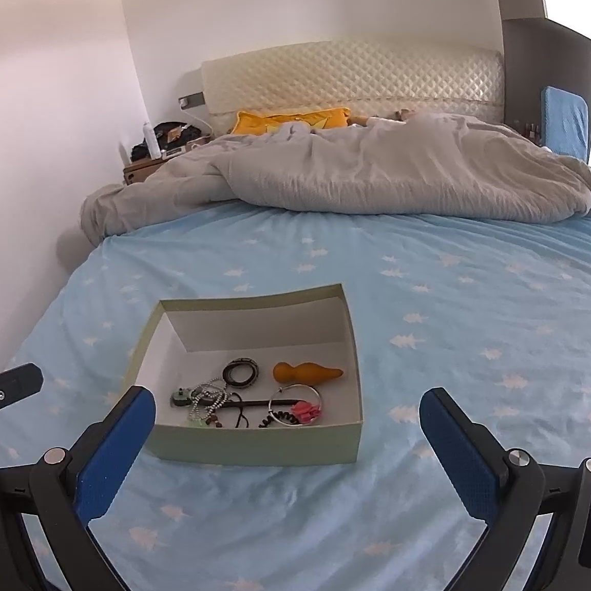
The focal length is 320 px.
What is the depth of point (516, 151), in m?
0.687
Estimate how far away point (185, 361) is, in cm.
44.4
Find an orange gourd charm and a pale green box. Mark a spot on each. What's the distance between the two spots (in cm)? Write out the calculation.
Orange gourd charm: pixel (305, 373), depth ≈ 38.2 cm
Pale green box: pixel (188, 339), depth ≈ 43.5 cm
Gap in the image plane ≈ 16.6 cm
Depth gap = 43.5 - 38.2 = 5.3 cm
Straight-line distance = sqrt(gap in the image plane^2 + depth gap^2) = sqrt(16.6^2 + 5.3^2) = 17.4 cm
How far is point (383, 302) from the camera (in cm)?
47.8
